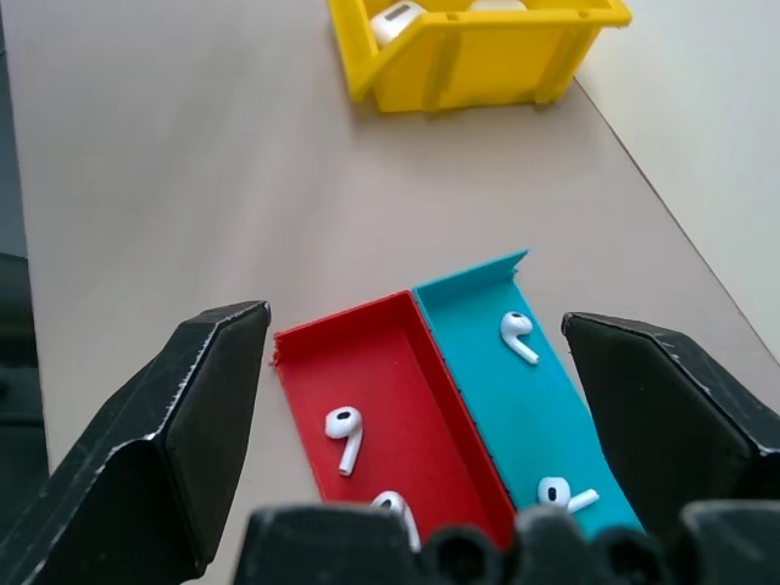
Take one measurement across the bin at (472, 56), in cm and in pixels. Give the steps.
Real span ~ 16.9 cm
Endpoints: (340, 56), (584, 56)
Apparent span = 584 - 340 = 244 px
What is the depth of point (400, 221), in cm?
30.6
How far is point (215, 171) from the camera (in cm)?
30.5
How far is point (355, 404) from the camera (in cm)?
25.2
